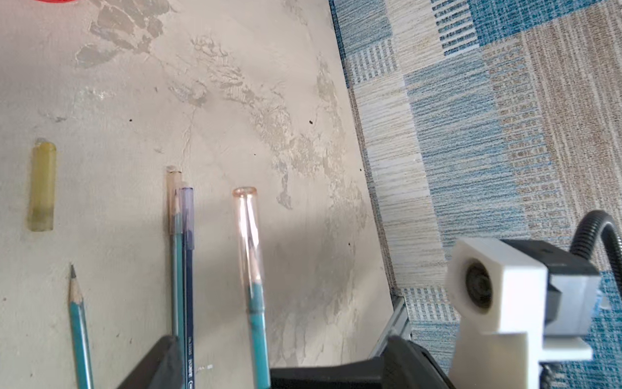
estimated 3D distance, point (96, 168) to point (445, 137) ... 61.4 cm
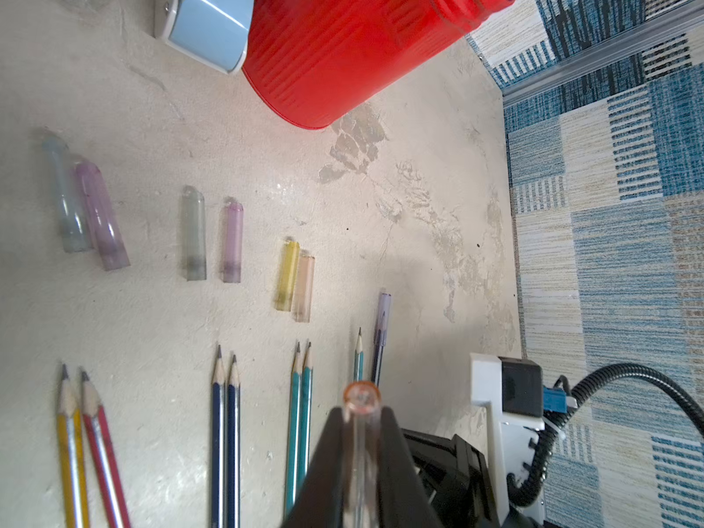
estimated 3D distance, point (388, 496) to point (653, 282) ... 70.1 cm
